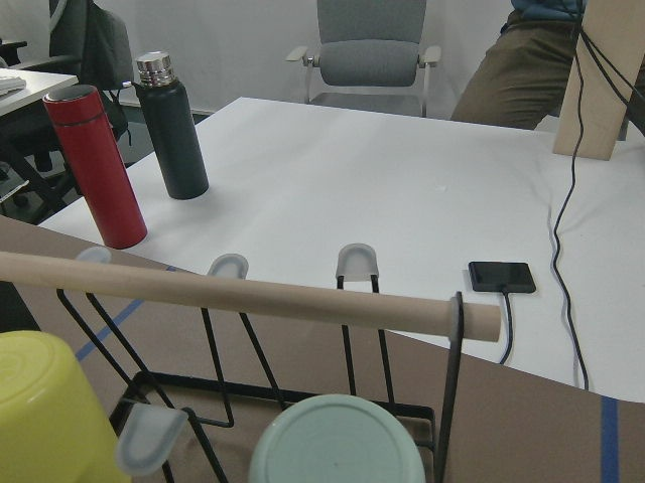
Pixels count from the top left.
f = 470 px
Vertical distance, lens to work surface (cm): 40.8
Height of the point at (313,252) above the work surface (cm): 0.0
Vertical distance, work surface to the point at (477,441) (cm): 10.4
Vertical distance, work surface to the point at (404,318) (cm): 27.9
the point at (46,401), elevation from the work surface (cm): 25.7
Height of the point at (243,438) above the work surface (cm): 10.7
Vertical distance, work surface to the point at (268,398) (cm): 10.8
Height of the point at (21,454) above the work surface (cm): 24.6
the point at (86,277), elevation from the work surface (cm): 27.7
